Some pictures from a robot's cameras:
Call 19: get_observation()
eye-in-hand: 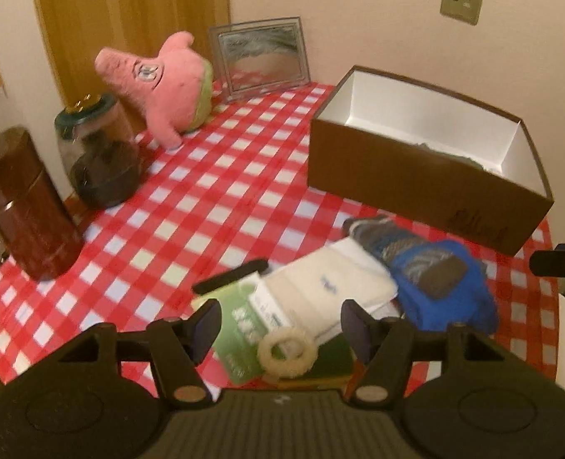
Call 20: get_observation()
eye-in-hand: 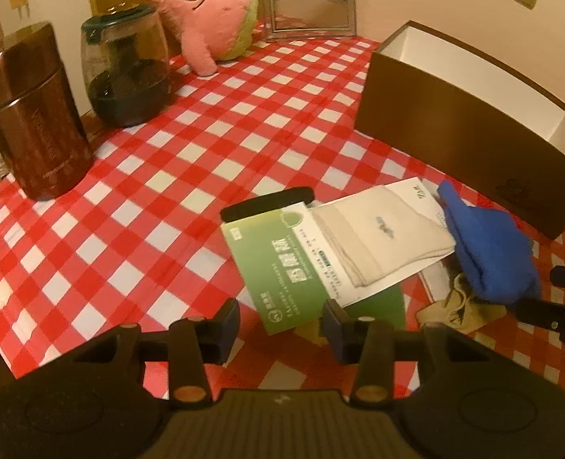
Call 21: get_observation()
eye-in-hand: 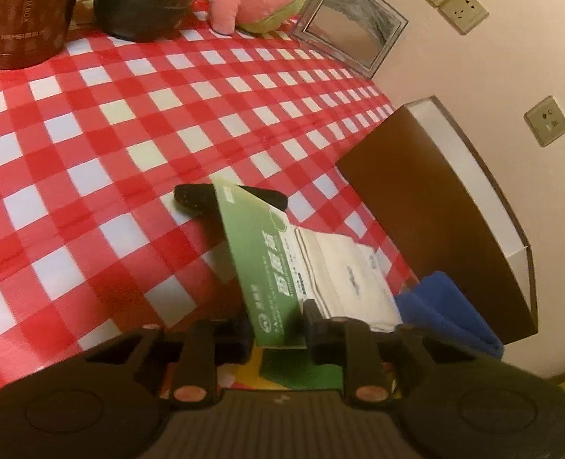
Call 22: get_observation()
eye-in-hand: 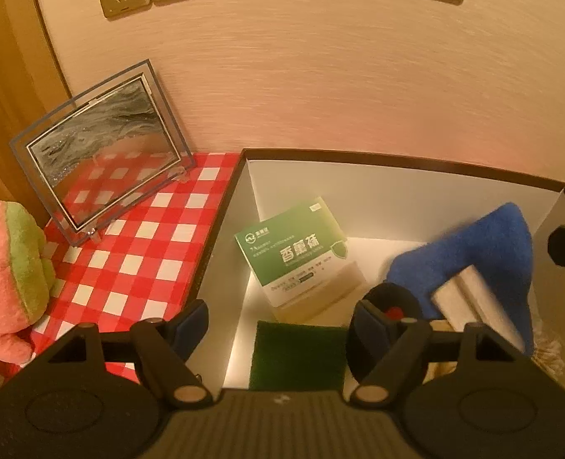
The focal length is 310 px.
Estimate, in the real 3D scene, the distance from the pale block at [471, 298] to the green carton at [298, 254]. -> 0.152 meters
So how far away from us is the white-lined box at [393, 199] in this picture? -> 0.287 meters
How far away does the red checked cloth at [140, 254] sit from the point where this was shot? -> 0.356 meters
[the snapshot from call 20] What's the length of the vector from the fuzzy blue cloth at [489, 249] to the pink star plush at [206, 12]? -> 0.489 meters
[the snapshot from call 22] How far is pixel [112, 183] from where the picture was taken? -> 0.375 meters
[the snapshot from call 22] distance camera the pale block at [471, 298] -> 0.194 meters
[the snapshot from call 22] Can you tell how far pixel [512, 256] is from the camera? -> 0.192 meters
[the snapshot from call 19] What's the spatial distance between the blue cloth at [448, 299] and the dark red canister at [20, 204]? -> 0.487 meters
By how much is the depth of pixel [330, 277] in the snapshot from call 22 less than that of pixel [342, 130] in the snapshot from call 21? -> 0.159 meters
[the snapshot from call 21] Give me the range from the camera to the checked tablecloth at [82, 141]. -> 0.198 meters
